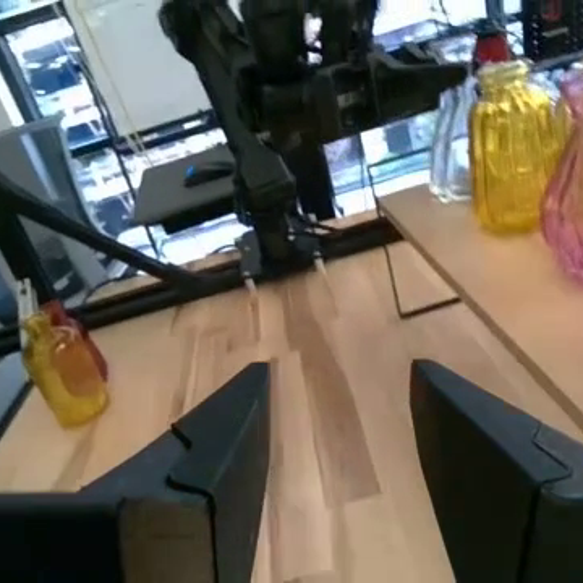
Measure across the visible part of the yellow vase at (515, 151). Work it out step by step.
Real span ≈ 11.4 cm
Edges: (515, 62), (515, 232)
Apparent span = 232 − 62 = 170 px
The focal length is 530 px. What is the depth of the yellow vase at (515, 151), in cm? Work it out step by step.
Distance = focal length × real span ÷ apparent span = 530 × 11.4 ÷ 170 = 35.5 cm
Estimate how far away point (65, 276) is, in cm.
191.8
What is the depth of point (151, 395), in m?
0.600
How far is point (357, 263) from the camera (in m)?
0.767
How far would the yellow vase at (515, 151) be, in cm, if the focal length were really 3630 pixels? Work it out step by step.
Distance = focal length × real span ÷ apparent span = 3630 × 11.4 ÷ 170 = 243.4 cm
